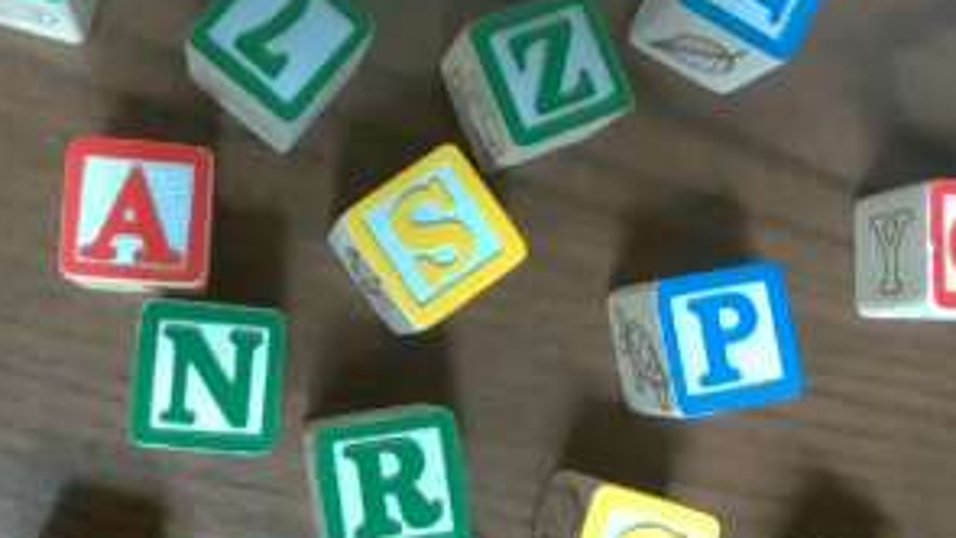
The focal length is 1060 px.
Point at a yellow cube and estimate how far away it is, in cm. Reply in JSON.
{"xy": [426, 238], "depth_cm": 22.3}
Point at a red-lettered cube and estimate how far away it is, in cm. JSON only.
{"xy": [137, 186], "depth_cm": 21.6}
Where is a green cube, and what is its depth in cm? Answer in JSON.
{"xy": [280, 37], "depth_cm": 22.2}
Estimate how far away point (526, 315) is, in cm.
25.5
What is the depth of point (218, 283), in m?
0.247
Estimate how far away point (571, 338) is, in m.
0.256
